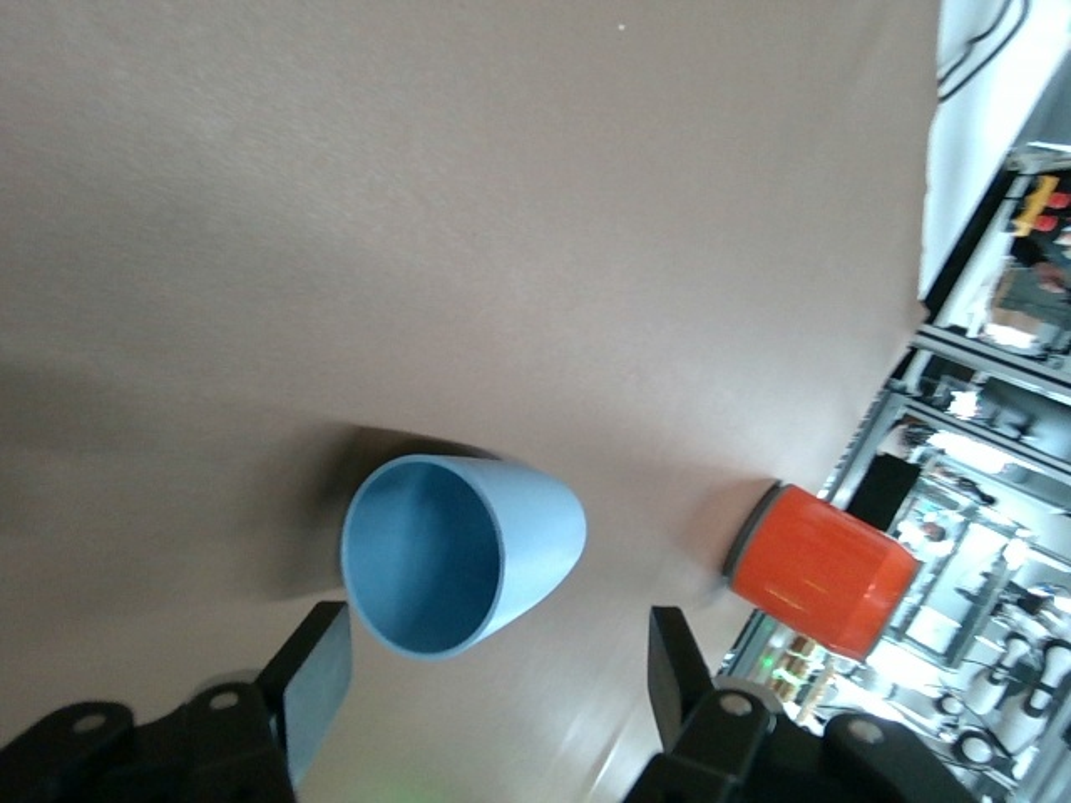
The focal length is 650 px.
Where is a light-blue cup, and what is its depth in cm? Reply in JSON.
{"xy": [456, 542], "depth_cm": 29.7}
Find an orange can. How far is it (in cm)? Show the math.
Pixel: (805, 561)
Edges: (786, 625), (849, 516)
Size in the image = sqrt((849 - 786)**2 + (625 - 516)**2) = 126 px
Physical size ~ 17.2 cm
Depth = focal length * physical size / size in the image = 650 * 17.2 / 126 = 88.7 cm
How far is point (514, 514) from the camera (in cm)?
25.1
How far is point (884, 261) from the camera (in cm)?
82.9
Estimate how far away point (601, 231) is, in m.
0.321
